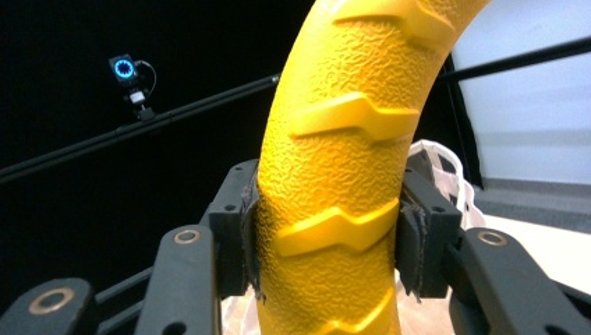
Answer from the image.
How far into the scene is the spot at [528, 145], counting from the camera in centimeters? No need to be exact. Answer: 162 cm
If I drew a straight line from the spot at [434, 261] to the spot at [70, 18], how long would it be in centimeters? No need to be exact. Answer: 131 cm
Say which is more distant from the camera: the spot at [434, 261] or the spot at [70, 18]. Answer: The spot at [70, 18]
